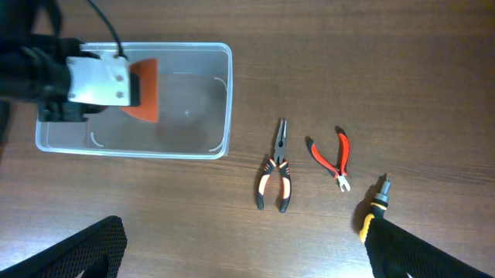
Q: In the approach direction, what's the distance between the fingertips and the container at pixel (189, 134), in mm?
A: 374 mm
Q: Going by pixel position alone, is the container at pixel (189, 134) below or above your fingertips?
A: above
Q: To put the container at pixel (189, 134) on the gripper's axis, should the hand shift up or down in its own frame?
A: down
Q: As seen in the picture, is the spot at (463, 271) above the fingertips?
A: no
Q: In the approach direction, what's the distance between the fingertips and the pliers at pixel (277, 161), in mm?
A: 329 mm
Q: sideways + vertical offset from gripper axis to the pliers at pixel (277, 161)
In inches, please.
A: right by 2.2 in / down by 6.3 in
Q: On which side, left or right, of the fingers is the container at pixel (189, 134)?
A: left
